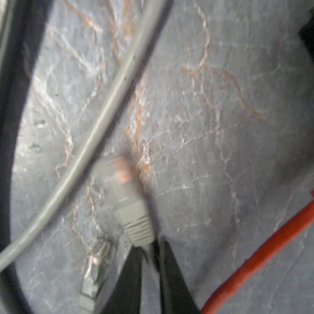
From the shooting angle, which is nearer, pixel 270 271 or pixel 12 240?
pixel 12 240

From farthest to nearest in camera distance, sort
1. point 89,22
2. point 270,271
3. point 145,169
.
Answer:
point 270,271 → point 145,169 → point 89,22

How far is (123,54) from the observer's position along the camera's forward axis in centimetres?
6.6

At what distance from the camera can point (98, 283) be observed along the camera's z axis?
0.287 feet

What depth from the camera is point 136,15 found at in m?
0.063

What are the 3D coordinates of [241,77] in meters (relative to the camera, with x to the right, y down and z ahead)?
(0.036, -0.032, 0.075)

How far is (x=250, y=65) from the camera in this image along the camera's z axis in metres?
0.074

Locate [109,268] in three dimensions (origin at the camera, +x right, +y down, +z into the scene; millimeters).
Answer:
(-27, 58, 99)

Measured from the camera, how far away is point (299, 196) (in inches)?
3.94

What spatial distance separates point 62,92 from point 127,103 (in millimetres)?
26

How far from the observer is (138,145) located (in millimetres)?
79

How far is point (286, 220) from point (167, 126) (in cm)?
8.7

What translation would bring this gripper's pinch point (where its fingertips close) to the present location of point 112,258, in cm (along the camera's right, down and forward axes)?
(-1.9, 0.5, 0.1)

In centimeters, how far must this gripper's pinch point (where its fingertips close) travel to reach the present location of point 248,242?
5.8

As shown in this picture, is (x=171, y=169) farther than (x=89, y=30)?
Yes

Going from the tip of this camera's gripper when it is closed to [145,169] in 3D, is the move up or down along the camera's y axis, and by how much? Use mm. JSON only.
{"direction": "up", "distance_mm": 42}

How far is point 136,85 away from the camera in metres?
0.071

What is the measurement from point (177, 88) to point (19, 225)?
0.095m

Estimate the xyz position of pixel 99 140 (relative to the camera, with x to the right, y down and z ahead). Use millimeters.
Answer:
(-25, -7, 74)

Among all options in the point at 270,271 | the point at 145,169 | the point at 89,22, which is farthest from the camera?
the point at 270,271

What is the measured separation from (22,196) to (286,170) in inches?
5.07

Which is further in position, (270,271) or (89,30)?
(270,271)

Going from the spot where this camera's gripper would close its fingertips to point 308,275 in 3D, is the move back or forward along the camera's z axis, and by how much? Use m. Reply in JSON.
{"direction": "forward", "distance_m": 0.026}

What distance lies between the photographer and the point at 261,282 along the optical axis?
0.118 meters

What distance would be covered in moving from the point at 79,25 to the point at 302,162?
0.385 feet

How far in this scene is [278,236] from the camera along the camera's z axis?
3.51 inches
